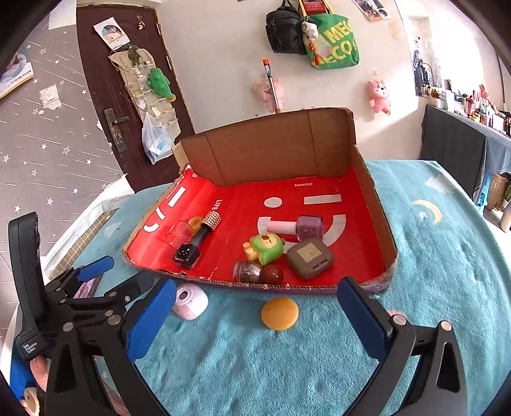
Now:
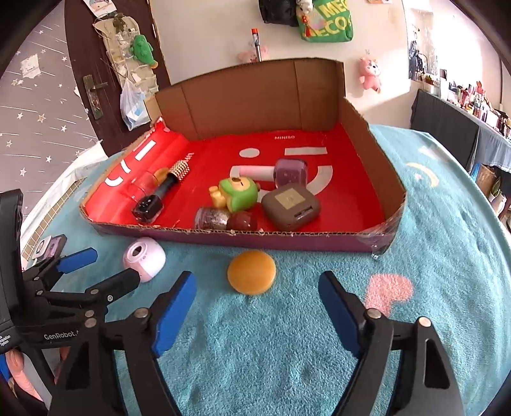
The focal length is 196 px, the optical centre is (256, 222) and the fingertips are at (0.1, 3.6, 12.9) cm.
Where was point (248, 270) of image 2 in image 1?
[276, 312]
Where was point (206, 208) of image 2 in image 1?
[241, 262]
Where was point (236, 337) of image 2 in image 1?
[268, 361]
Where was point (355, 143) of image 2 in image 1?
[364, 193]
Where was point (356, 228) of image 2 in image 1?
[362, 277]
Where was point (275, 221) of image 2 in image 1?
[298, 272]
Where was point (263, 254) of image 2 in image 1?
[288, 299]
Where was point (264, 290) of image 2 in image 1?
[289, 326]
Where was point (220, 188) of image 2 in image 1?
[252, 244]
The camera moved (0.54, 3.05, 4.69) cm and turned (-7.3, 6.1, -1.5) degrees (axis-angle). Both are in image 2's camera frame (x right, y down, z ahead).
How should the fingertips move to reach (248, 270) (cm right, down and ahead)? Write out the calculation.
Match in image 1: (276, 312)
Lens distortion: too large to triangulate
Depth ≈ 14.4 cm
Right of the camera = (x - centre x) * depth / focal length = (248 - 256) * 14.4 / 196 = -0.6 cm
Down from the camera = (y - centre y) * depth / focal length = (270 - 222) * 14.4 / 196 = 3.5 cm
Offset = (right, down, depth) - fingertips = (-0.6, 3.5, 14.4) - (0.1, 3.6, 12.9) = (-0.7, -0.1, 1.5) cm
Is that point where the fingertips would close? maybe
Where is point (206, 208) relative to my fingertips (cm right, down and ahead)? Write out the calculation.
Match in image 1: (241, 262)
Lens distortion: small
Corrected for the turn = (241, 262) rotated by (7.3, -6.1, 1.5) degrees = (219, 236)
Disparity in y = 236 - 208 = 28 px
Pixels from centre = 236 - 222 = 14 px
Depth = (focal length * move down - pixels from centre * move ahead) / disparity = (196 * 3.05 - 14 * 4.69) / 28 = (597.8 - 65.66) / 28 = 532.14 / 28 = 19.0 cm
Right of the camera = (x - centre x) * depth / focal length = (206 - 256) * 19.0 / 196 = -4.8 cm
Down from the camera = (y - centre y) * depth / focal length = (208 - 222) * 19.0 / 196 = -1.4 cm
Offset = (right, down, depth) - fingertips = (-4.8, -1.4, 19.0) - (0.1, 3.6, 12.9) = (-4.9, -5.0, 6.1) cm
Is that point where the fingertips would close? no
